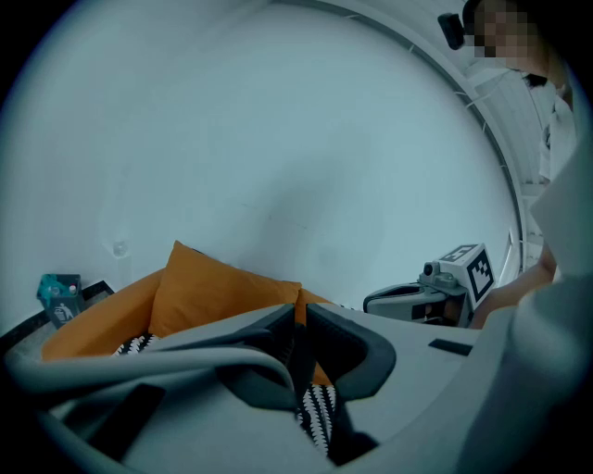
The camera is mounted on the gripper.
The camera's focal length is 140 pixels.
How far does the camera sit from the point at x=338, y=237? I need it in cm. 61.5cm
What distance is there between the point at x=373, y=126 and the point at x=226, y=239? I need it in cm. 94.8cm
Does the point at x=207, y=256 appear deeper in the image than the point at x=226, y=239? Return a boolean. false
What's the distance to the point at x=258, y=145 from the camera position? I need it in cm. 53.6cm
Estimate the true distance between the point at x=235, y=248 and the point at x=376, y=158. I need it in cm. 81.4cm
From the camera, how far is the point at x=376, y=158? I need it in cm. 60.9cm
